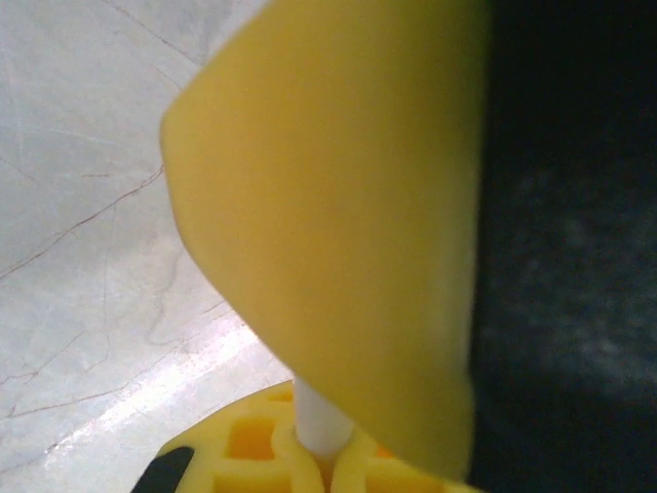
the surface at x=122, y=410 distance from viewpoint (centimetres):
13.6
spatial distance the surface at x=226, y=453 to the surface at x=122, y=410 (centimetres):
9.4
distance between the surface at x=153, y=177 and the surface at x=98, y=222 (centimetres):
2.2
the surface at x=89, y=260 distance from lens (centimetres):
12.3
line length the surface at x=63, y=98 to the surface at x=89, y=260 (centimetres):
4.7
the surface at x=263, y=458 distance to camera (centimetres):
7.0
